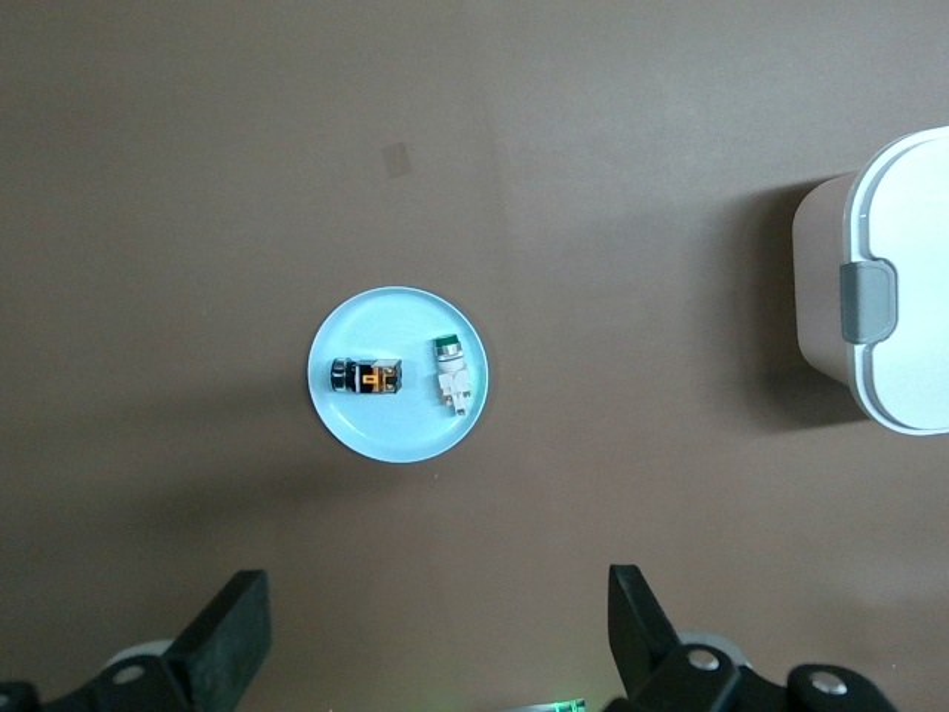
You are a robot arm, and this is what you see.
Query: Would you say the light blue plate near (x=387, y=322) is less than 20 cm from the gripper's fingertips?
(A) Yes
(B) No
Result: B
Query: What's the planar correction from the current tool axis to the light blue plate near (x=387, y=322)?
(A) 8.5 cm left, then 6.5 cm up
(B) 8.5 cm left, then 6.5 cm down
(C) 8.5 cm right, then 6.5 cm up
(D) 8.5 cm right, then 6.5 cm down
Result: A
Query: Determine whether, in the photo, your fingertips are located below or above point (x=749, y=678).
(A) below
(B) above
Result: B
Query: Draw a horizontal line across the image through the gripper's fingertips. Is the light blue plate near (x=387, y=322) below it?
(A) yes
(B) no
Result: B
